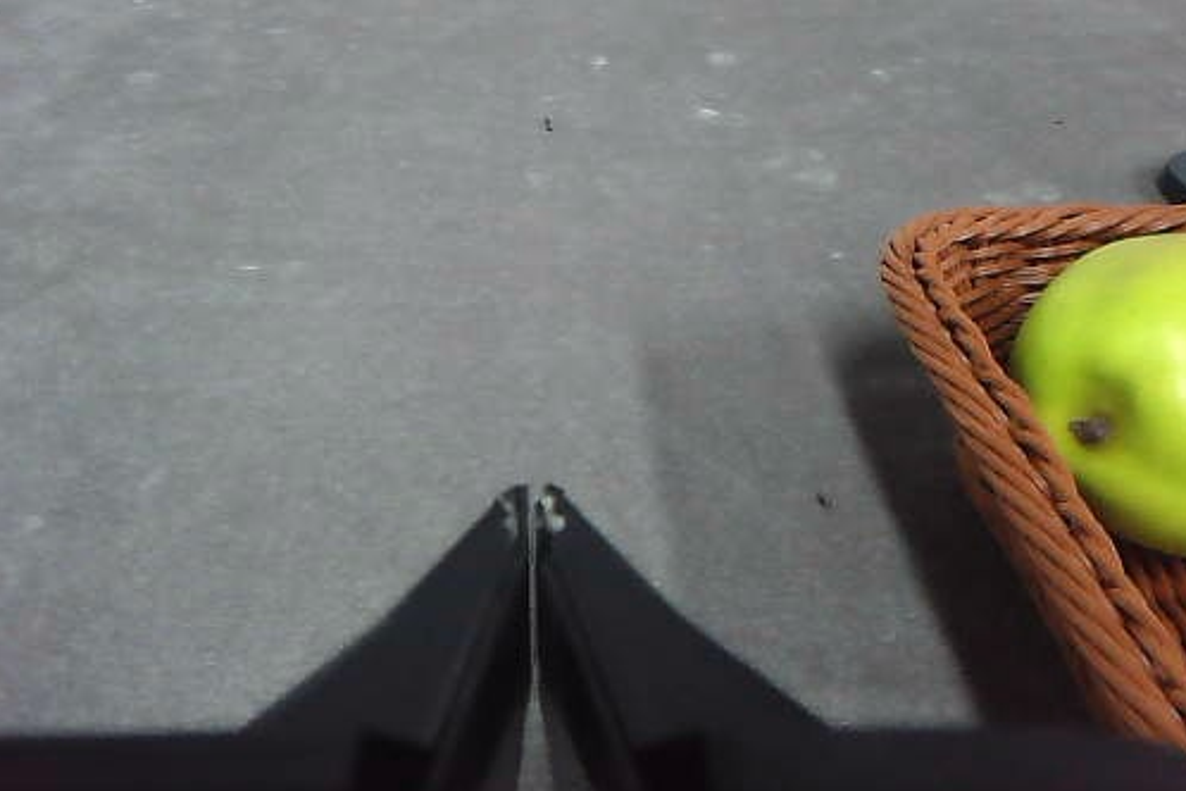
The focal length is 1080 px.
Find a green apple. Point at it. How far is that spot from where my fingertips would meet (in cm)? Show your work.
Where the fingertips would meet: pixel (531, 522), depth ~ 13.3 cm
Green apple: pixel (1146, 349), depth ~ 23.2 cm
Forward = object depth - fingertip depth = 23.2 - 13.3 = 9.9 cm
Right of the fingertips ~ 13.1 cm
Down from the fingertips ~ -1.7 cm
Distance = sqrt(forward**2 + right**2 + down**2) = sqrt(9.9**2 + 13.1**2 + (-1.7)**2) = 16.5 cm
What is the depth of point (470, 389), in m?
0.343
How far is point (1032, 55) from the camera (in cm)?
57.4
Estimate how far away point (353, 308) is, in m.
0.381
